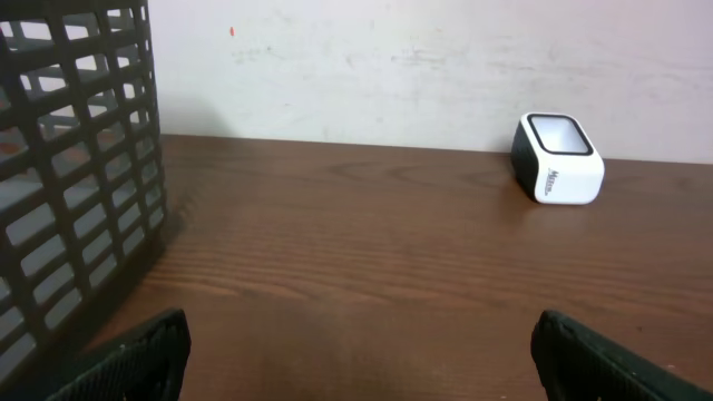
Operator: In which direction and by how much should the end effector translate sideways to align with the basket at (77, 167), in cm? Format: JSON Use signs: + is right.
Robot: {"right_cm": -17}
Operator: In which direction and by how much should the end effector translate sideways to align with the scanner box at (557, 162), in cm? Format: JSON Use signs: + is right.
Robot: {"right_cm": 25}
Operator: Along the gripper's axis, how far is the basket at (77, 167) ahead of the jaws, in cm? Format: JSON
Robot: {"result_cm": 14}
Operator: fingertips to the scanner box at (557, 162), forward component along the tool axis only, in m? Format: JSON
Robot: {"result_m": 0.36}
